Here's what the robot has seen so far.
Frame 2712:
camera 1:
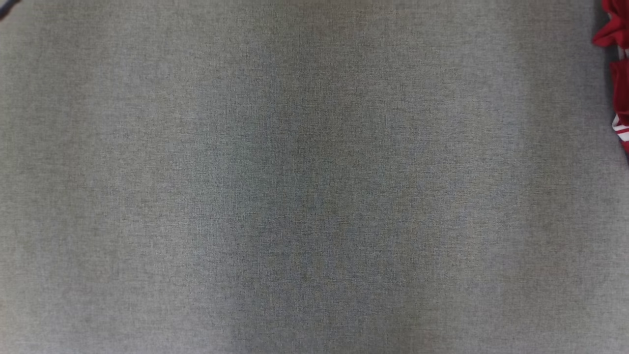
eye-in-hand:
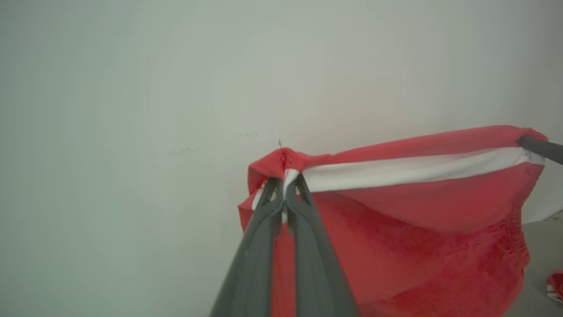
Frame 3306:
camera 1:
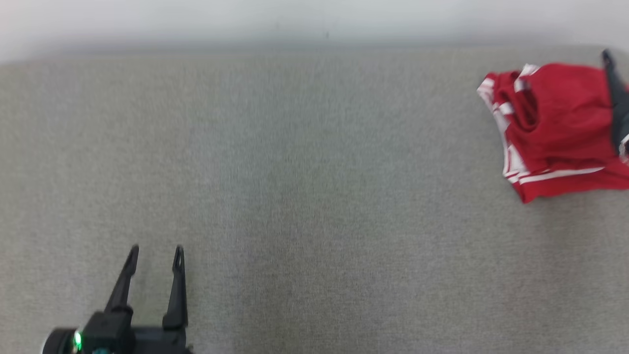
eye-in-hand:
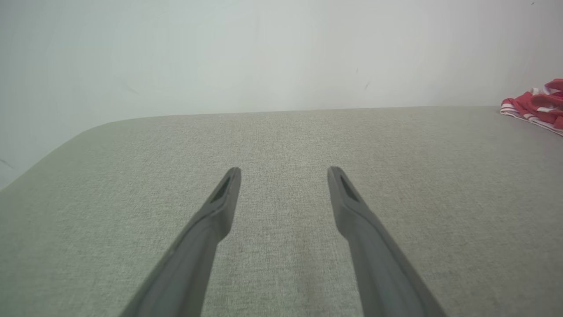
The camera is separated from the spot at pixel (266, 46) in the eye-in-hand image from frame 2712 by 32 cm.
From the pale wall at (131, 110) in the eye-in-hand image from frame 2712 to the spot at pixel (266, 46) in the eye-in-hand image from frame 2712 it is 21 cm.
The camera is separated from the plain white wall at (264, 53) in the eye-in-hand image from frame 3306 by 48 cm.
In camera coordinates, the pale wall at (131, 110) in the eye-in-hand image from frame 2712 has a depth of 22 cm.
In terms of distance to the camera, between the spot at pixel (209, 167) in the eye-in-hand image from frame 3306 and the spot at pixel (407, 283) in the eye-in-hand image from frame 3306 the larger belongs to the spot at pixel (209, 167) in the eye-in-hand image from frame 3306.
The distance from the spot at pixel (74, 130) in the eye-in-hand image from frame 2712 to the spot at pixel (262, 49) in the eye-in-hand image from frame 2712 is 25 cm.
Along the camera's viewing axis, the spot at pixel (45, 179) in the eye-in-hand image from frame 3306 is 25 cm out.
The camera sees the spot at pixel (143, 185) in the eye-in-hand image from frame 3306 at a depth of 22 cm.
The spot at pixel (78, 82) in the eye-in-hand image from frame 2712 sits 25 cm from the camera.
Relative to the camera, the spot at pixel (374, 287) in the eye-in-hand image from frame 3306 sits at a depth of 6 cm.
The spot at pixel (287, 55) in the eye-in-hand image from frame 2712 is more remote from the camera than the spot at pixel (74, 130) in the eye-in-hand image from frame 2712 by 12 cm.
